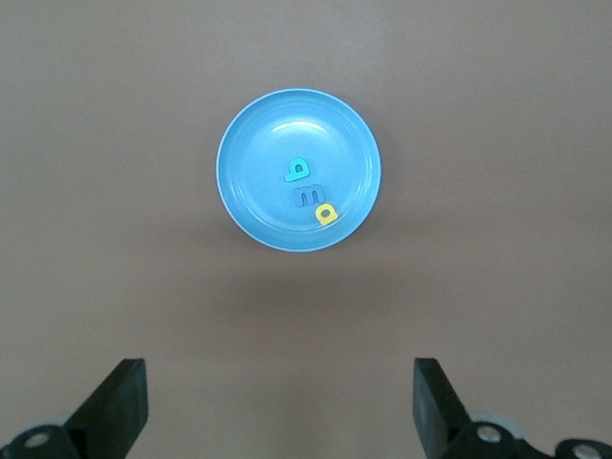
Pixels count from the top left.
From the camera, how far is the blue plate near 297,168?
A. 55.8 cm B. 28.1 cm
A

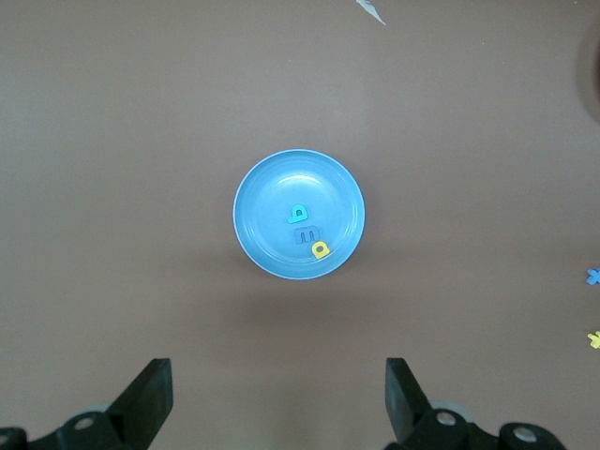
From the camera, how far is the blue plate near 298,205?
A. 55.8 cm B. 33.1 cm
A

